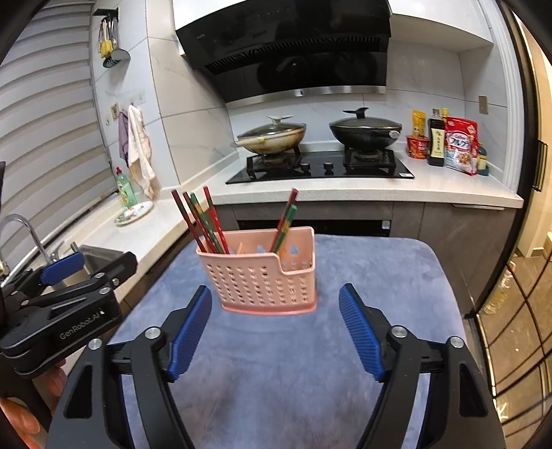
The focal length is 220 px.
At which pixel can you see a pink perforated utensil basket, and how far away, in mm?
(262, 279), 332 mm

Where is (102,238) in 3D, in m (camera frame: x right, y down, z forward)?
(-0.709, 0.049, 0.683)

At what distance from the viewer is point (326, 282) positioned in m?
0.426

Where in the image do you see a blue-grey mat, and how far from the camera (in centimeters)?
[281,377], 26.8 centimeters

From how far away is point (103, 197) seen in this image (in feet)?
2.825

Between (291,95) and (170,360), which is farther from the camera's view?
(291,95)

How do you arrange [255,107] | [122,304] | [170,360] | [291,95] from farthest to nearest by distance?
[255,107], [291,95], [122,304], [170,360]

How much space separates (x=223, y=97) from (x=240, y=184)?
61.5 centimetres

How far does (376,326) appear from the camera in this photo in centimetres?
7.8

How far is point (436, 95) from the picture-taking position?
2.609 feet

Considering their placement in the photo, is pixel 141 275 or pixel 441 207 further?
pixel 441 207

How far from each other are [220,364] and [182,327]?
0.287 m

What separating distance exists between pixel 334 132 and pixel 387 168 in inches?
10.46

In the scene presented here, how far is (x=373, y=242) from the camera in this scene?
1.664 ft

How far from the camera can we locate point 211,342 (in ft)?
1.097

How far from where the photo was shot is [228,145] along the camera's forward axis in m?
1.221

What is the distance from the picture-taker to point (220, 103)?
1103 mm

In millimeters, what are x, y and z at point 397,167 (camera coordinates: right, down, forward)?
(488, -234, 763)

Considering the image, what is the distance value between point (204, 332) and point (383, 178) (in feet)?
2.366
